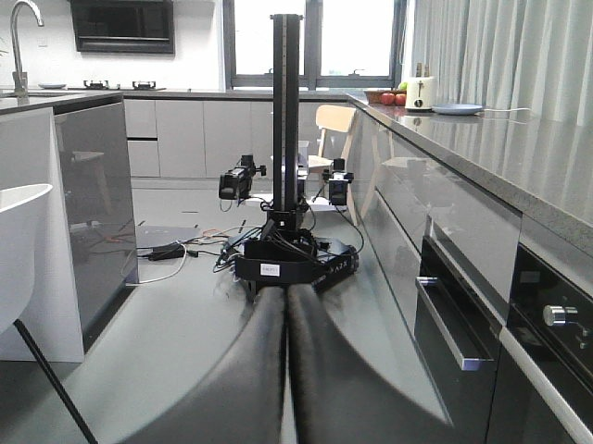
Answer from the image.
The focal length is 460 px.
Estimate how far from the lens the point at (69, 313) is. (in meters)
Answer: It's 1.619 meters away.
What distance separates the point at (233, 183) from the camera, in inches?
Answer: 84.0 inches.
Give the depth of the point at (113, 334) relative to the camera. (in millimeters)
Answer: Around 1813 millimeters.
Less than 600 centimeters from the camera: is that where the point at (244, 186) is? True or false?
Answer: True
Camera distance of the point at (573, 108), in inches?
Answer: Maybe 66.3 inches.
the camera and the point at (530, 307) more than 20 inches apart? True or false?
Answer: True
